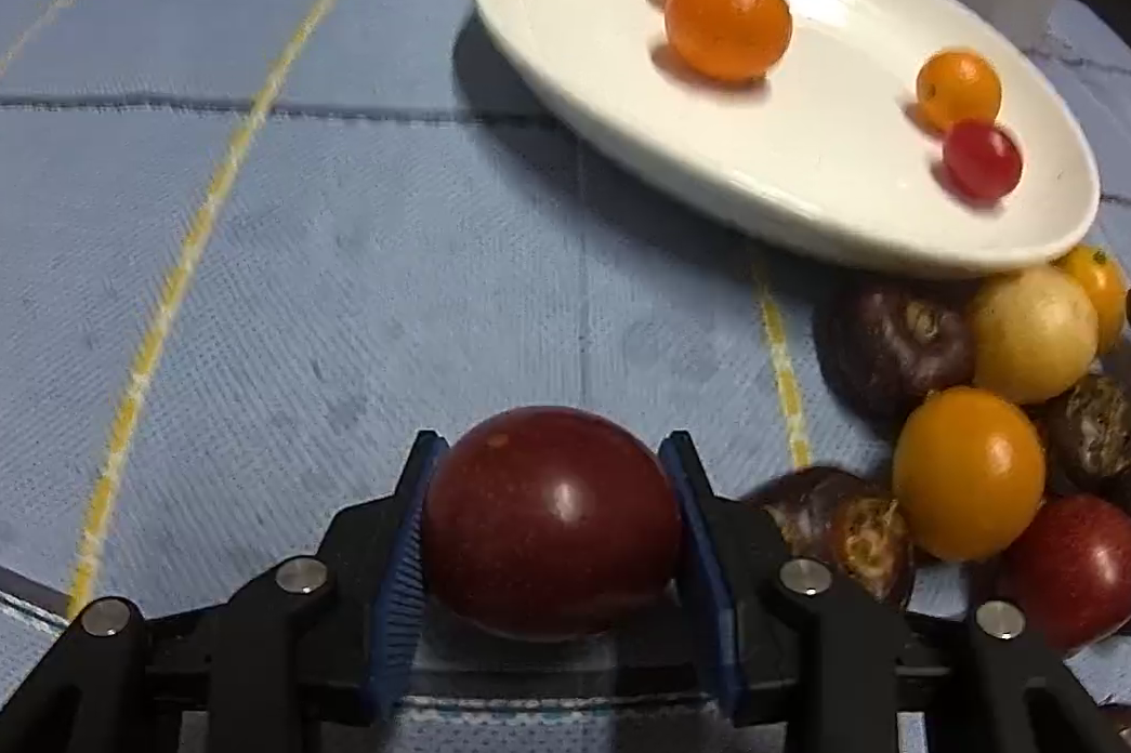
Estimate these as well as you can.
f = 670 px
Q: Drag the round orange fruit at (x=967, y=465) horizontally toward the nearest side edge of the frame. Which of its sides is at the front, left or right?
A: Right.
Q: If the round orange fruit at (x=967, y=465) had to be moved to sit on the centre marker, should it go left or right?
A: Left.
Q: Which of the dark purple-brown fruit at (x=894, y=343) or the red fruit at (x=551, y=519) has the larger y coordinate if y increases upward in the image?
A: The dark purple-brown fruit.
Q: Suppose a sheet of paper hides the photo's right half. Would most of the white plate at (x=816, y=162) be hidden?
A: Yes.
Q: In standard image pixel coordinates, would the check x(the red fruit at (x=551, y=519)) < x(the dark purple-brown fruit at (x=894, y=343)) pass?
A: Yes.
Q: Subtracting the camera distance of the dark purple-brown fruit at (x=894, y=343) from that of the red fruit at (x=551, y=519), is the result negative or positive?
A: Negative.
